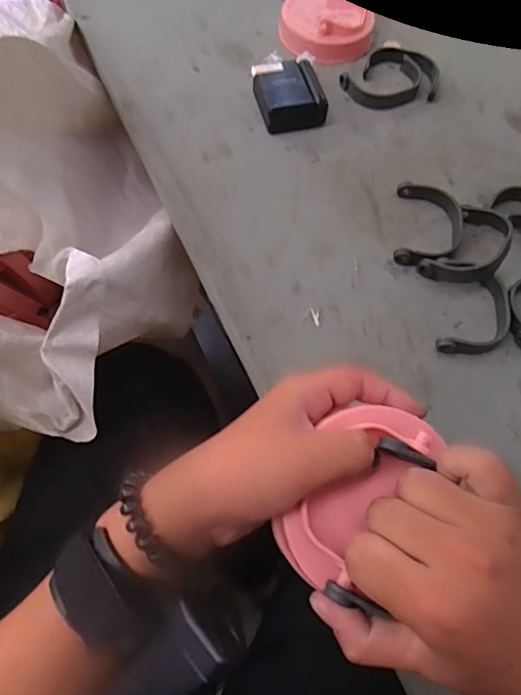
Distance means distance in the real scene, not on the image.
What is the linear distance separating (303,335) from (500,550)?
0.617 ft

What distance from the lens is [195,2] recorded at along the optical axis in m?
0.505

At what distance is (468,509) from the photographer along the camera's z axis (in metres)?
0.193

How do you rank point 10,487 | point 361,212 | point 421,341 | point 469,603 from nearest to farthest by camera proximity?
point 469,603 < point 421,341 < point 361,212 < point 10,487

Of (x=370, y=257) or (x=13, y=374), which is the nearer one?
(x=370, y=257)

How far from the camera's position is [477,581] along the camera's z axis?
0.177 m

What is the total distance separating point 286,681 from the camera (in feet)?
1.028

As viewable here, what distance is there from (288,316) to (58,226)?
0.220m

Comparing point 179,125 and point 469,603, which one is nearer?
point 469,603

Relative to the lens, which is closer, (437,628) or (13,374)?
(437,628)

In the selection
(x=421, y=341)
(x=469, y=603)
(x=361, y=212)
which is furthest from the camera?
(x=361, y=212)

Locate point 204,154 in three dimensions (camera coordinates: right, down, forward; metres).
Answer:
(-0.049, -0.169, 0.410)

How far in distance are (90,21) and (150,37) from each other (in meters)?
0.069

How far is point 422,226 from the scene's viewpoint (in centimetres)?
38.6

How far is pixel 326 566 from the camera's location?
214mm

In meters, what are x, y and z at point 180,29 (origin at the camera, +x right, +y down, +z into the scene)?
(-0.083, -0.330, 0.486)

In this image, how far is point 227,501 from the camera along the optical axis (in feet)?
0.661

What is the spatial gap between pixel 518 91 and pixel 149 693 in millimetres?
554

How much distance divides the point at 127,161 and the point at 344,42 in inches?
9.98

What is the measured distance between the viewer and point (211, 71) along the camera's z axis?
1.502 feet

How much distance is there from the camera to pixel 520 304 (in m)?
0.355

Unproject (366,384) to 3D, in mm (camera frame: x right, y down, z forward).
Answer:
(56, 19, 250)

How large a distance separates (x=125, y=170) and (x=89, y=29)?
139mm
